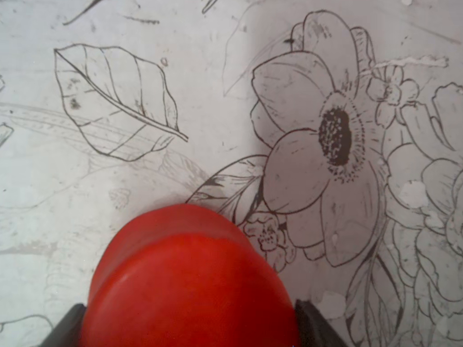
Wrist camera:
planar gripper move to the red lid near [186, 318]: Left by 0.2 centimeters, up by 1.4 centimeters.
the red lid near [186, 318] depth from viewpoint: 8.0 centimeters.
